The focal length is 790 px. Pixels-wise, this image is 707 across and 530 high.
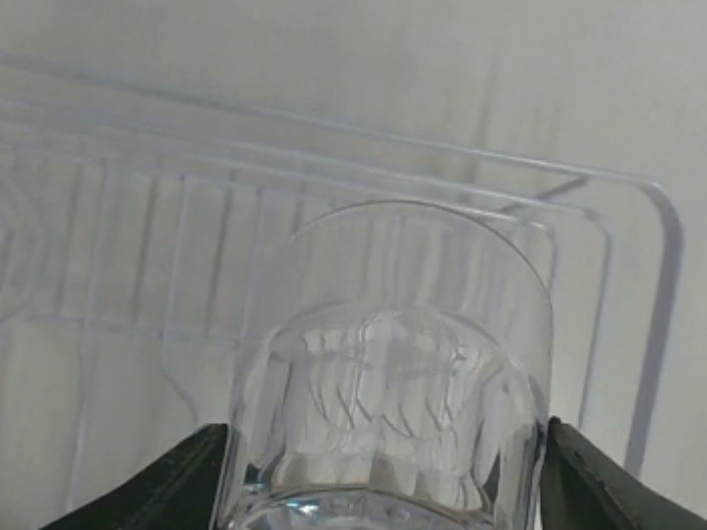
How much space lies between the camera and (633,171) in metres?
0.372

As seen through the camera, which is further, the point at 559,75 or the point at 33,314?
the point at 559,75

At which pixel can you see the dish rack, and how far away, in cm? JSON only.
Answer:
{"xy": [623, 193], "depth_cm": 37.1}

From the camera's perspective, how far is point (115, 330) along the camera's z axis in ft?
1.072

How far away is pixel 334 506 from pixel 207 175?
24.1cm

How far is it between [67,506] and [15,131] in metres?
0.154

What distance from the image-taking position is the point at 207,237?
33.4 centimetres

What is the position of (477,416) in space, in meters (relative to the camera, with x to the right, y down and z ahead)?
(0.019, 0.024, 0.122)

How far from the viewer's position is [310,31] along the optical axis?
339 mm

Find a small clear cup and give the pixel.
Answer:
(380,522)

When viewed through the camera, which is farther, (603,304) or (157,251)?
(603,304)

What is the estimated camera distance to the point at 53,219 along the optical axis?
0.321 meters

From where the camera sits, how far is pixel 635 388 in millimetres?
377

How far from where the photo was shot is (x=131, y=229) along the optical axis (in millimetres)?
327

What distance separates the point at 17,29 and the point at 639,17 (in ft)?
0.880

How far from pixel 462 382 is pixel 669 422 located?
301mm

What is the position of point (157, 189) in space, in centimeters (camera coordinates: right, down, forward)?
(-8.0, -3.0, 32.9)

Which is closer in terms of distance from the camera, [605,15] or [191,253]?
[191,253]

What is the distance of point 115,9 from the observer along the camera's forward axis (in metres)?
0.323
